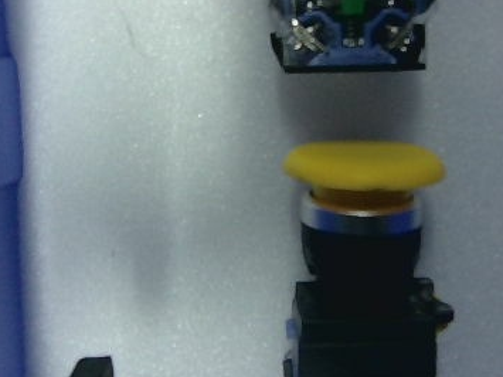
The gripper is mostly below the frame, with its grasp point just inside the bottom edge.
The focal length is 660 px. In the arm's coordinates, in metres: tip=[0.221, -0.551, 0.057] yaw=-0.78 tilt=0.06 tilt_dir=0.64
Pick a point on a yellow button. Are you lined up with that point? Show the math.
Yellow button: pixel (337, 166)
Spot straight below the gripper: (321, 370)
Gap right in the picture ≈ 0.005 m
Gap up in the picture ≈ 0.049 m
Picture right, in the arm's axes = (cos(yaw), sin(yaw)) = (cos(-0.78), sin(-0.78)) = (0.711, -0.703)
Picture up, in the arm's axes = (-sin(yaw), cos(yaw)) = (0.703, 0.711)
Move = gap right × picture right + gap up × picture up = 0.005 × (0.711, -0.703) + 0.049 × (0.703, 0.711) = (0.038, 0.031) m
New position = tip + move = (0.221, -0.551) + (0.038, 0.031) = (0.259, -0.520) m
Length of the move = √(0.038² + 0.031²) = 0.049 m
Lined up (within 0.02 m)? 0.049 ≥ 0.02, so no
